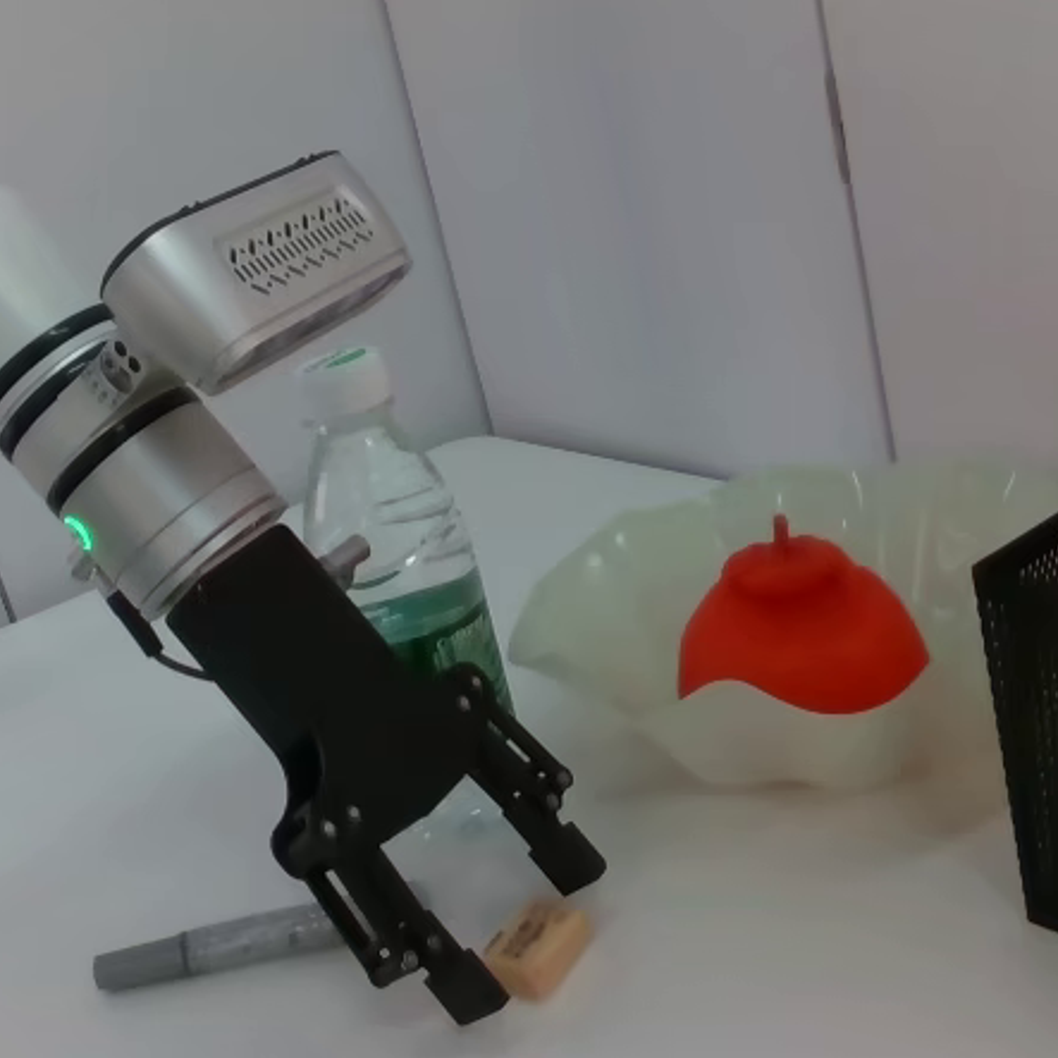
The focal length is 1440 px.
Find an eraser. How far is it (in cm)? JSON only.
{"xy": [536, 951], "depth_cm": 43.3}
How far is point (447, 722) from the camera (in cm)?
41.2
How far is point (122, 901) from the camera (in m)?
0.55
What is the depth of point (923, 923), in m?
0.42
